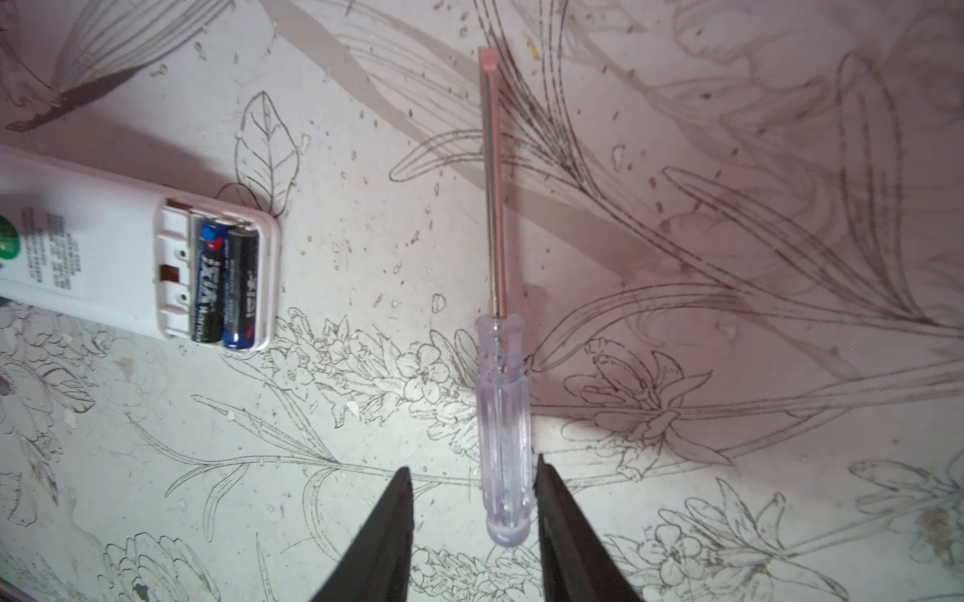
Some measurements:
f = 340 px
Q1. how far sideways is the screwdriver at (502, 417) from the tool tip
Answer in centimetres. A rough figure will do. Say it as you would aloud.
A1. one centimetre to the right

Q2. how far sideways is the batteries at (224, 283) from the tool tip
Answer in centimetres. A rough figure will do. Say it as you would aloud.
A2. nine centimetres to the left

